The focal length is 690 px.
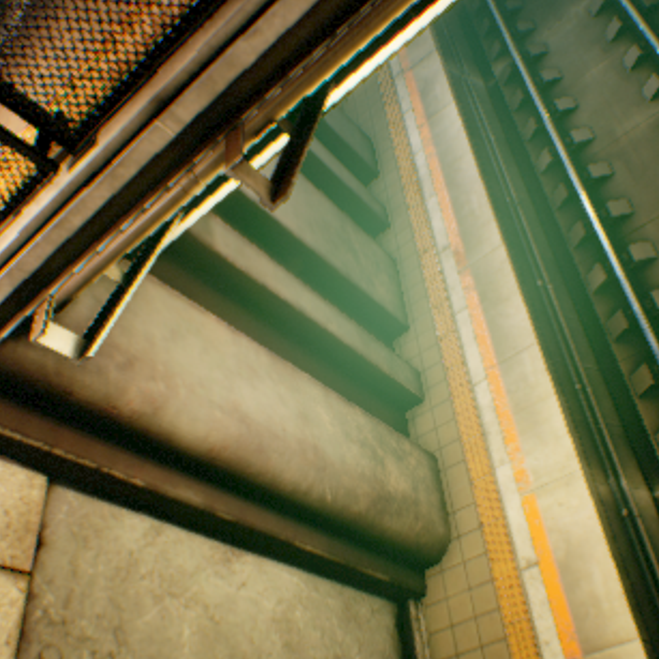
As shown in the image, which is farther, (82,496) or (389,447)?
(389,447)

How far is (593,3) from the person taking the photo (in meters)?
13.7

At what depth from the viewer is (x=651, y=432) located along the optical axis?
859 centimetres

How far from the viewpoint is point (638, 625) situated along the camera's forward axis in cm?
652

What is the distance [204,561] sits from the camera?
248 inches

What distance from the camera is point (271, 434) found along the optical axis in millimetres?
6681

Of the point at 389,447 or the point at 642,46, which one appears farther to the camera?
the point at 642,46

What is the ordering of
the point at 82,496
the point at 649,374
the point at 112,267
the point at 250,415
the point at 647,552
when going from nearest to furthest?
the point at 112,267 → the point at 82,496 → the point at 250,415 → the point at 647,552 → the point at 649,374

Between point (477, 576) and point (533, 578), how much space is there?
747 millimetres

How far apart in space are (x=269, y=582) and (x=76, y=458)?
2.42 m

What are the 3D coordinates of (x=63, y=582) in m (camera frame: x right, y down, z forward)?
(-1.98, 1.92, 5.15)

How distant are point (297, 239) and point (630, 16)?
25.3ft

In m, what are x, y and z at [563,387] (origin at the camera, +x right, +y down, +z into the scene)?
(3.19, 0.81, 9.04)

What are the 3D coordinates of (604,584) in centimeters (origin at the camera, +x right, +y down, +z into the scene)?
(293, 273, 683)

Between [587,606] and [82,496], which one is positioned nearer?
[82,496]

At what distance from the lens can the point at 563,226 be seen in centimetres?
1146

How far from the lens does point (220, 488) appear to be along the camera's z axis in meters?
6.49

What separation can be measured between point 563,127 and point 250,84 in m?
10.2

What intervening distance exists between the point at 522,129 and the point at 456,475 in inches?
299

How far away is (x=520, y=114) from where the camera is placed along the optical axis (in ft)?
44.9

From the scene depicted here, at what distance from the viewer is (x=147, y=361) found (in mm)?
5915

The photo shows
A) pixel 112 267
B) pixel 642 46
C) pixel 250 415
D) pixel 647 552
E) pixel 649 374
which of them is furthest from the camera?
pixel 642 46

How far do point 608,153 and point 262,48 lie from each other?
9655 mm
